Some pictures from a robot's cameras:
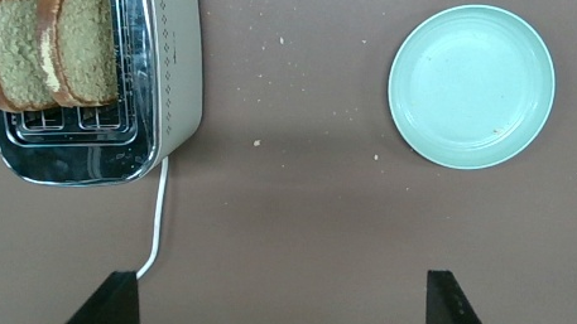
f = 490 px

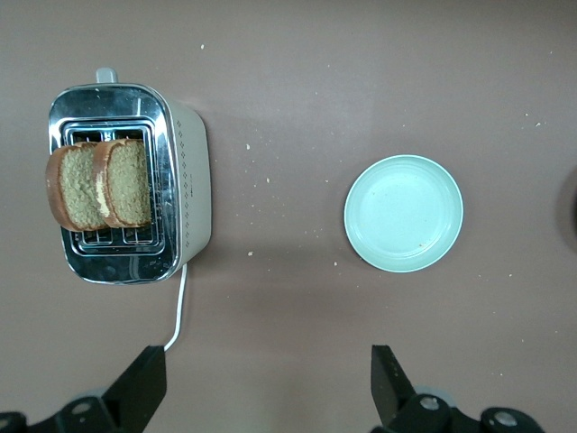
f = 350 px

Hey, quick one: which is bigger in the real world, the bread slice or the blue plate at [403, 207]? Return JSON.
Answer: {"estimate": "blue plate"}
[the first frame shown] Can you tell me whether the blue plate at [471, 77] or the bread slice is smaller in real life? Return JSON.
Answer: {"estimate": "bread slice"}
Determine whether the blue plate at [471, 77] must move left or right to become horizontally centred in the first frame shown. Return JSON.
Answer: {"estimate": "left"}
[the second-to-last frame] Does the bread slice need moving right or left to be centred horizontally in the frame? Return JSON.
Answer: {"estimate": "right"}
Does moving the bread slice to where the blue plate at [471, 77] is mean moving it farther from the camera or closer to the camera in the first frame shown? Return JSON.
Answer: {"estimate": "farther"}
